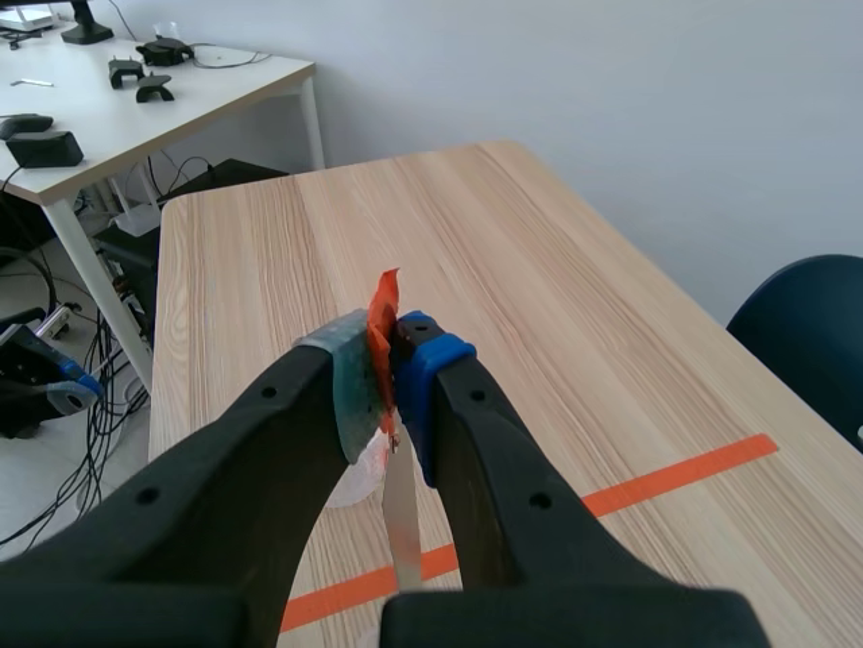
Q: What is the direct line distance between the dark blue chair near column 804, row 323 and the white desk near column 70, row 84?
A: Roughly 146.3 centimetres in a straight line.
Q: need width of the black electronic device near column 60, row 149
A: Looks like 5.5 centimetres.
